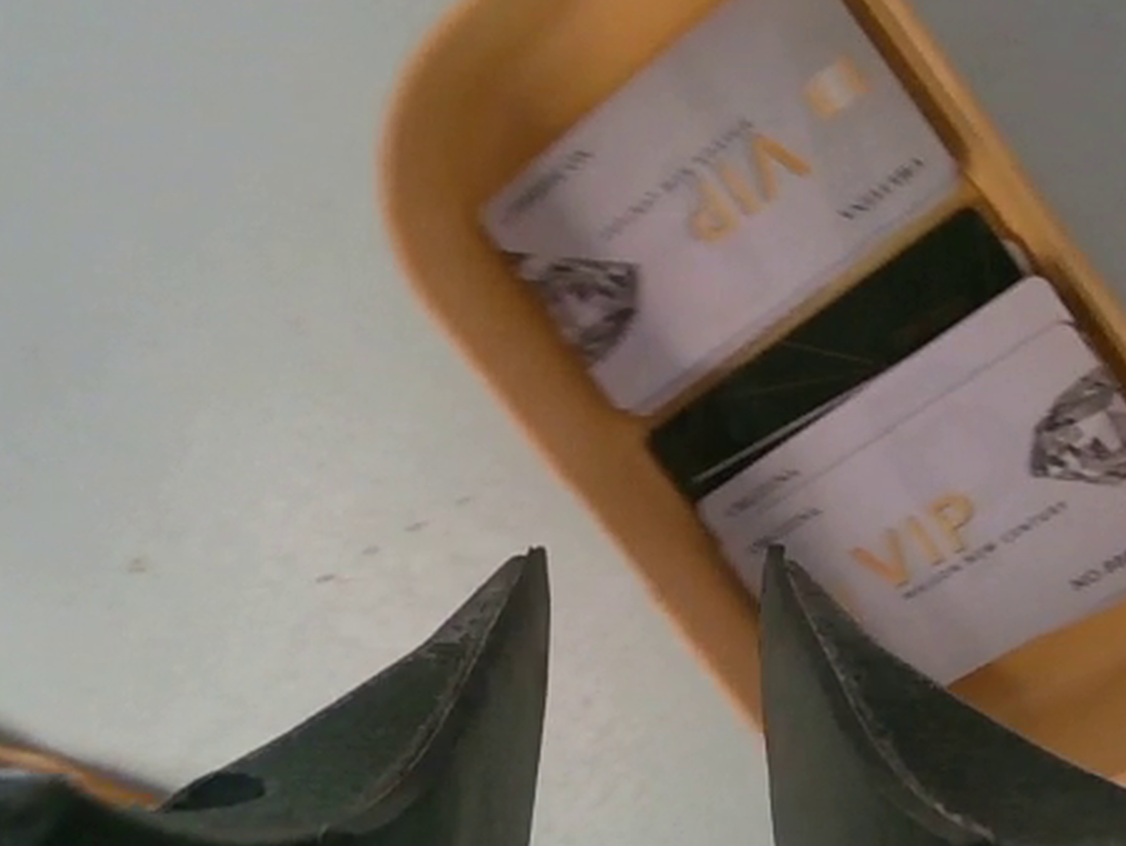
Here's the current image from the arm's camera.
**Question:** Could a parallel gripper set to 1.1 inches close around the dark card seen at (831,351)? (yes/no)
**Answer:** yes

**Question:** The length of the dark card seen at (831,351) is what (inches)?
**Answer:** close to 3.3 inches

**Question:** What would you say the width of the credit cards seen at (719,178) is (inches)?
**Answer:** Approximately 2.2 inches.

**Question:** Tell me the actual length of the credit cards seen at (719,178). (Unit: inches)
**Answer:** It's about 3.3 inches long.

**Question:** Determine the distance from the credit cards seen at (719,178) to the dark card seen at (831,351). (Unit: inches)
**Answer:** They're about 1.7 inches apart.

